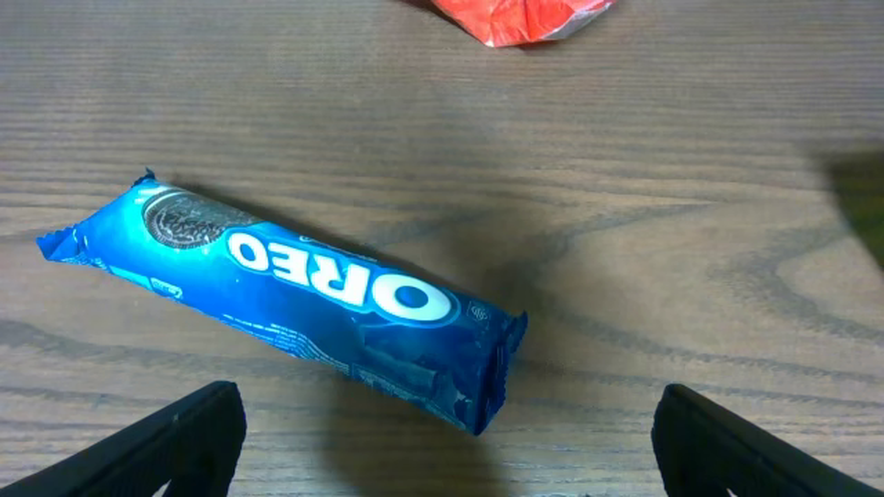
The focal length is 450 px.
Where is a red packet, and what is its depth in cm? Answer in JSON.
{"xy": [557, 22], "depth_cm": 22.1}
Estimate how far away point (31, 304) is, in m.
0.204
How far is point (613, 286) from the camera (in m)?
0.203
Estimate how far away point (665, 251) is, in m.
0.208
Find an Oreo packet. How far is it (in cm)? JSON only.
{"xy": [421, 340], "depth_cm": 15.7}
